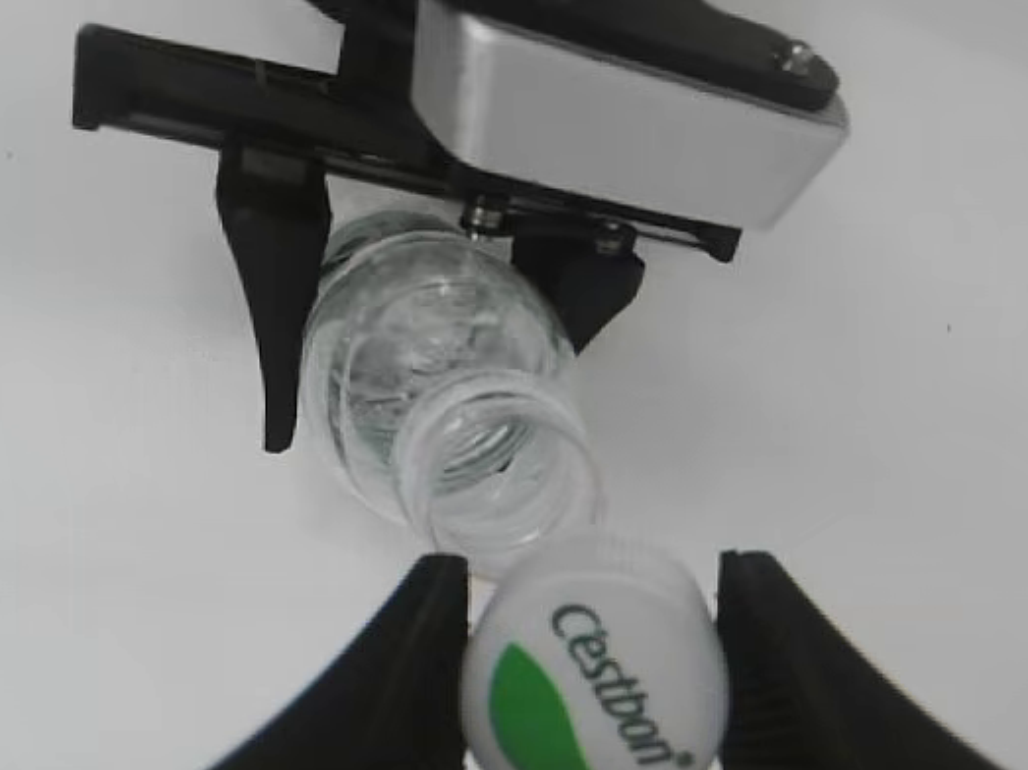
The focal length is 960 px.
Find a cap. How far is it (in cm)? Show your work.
Location: (598, 680)
Endpoints: (466, 649), (725, 714)
Size in pixels = √((725 - 466)² + (714 - 649)²) = 267 px
Real size ≈ 2.9 cm
Distance = focal length × real size / size in pixels = 960 × 2.9 / 267 = 10.4 cm
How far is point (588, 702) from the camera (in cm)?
10.4
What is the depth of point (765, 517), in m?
0.365
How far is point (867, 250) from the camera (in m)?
0.344
